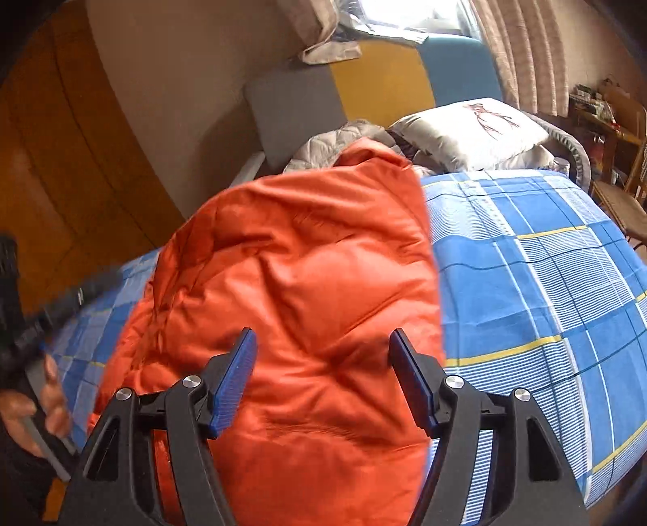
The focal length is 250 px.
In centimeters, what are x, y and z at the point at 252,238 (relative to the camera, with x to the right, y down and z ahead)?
(-4.7, -2.3, 16.5)

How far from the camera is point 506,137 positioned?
50.0cm

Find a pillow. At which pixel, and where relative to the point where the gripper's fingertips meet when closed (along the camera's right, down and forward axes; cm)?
[469,130], offset (41.6, -43.4, 39.8)

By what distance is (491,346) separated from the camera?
7.03 inches

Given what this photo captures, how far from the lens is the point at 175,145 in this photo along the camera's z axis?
4.047 ft

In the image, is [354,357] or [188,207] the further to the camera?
[188,207]

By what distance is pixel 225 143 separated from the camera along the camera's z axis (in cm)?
123.4

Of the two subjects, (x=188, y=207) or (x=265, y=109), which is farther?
(x=188, y=207)

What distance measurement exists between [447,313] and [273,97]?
1023 millimetres

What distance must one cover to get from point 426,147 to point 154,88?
61.34 inches

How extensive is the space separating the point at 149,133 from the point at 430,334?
182.4 cm

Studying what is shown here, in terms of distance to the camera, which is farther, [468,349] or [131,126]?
[131,126]

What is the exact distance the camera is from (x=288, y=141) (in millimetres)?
926

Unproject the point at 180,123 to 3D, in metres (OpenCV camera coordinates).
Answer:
(-0.856, -0.894, 1.137)

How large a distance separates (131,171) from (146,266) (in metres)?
1.208

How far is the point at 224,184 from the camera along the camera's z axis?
141.8 cm

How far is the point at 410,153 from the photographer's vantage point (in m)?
0.742

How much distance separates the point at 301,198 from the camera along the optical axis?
0.545 feet
